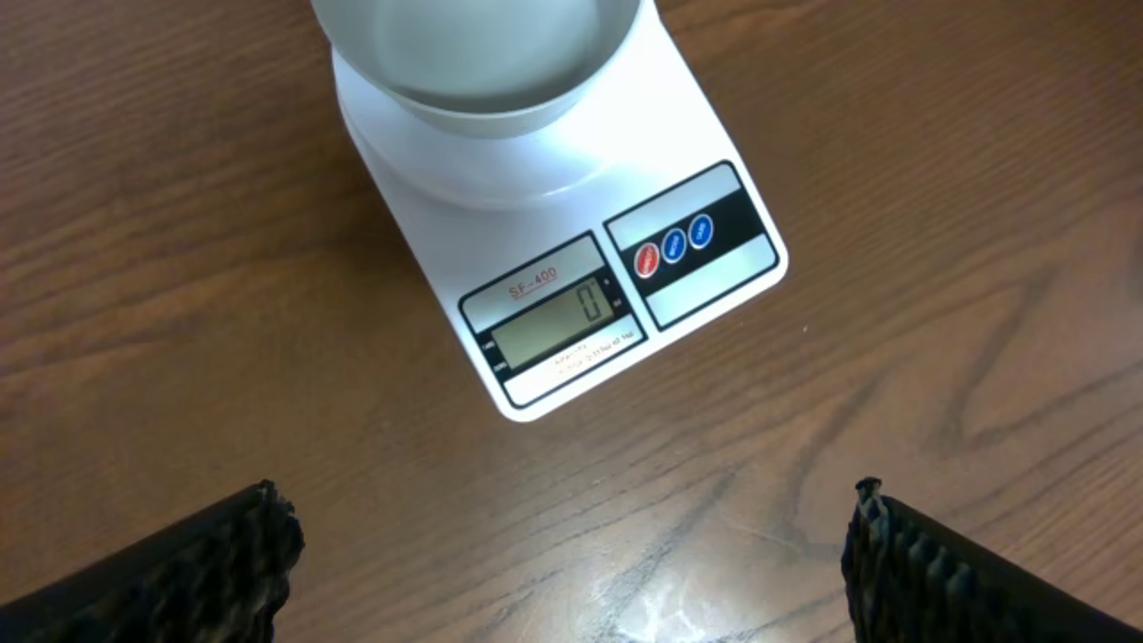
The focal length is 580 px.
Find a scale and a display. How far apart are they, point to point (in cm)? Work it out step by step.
Scale: pixel (590, 231), depth ≈ 25.9 cm
Display: pixel (577, 311), depth ≈ 25.7 cm
Offset in the image plane ≈ 3.6 cm
Depth offset = 25.9 − 25.7 = 0.2 cm
Straight-line distance = √(offset in the image plane² + depth offset²) = √(3.6² + 0.2²) = 3.6 cm
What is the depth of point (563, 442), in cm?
26.8
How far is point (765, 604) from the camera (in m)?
0.27
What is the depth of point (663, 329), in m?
0.26
